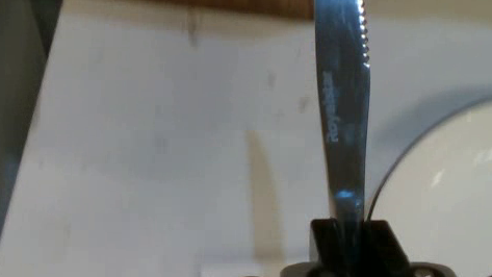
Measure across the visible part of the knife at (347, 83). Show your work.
True size ≈ 1.4 cm
Opposite edges: (317, 86), (369, 81)
Size in pixels = √((369 − 317)² + (86 − 81)²) = 52 px
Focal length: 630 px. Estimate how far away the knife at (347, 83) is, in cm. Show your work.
Distance from the camera = focal length × true size ÷ size in pixels = 630 × 1.4 ÷ 52 = 17.0 cm
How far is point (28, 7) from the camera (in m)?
0.465
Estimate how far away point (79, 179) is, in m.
0.409
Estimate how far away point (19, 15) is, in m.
0.464
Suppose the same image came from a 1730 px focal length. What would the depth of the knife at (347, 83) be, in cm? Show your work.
Distance from the camera = focal length × true size ÷ size in pixels = 1730 × 1.4 ÷ 52 = 46.6 cm
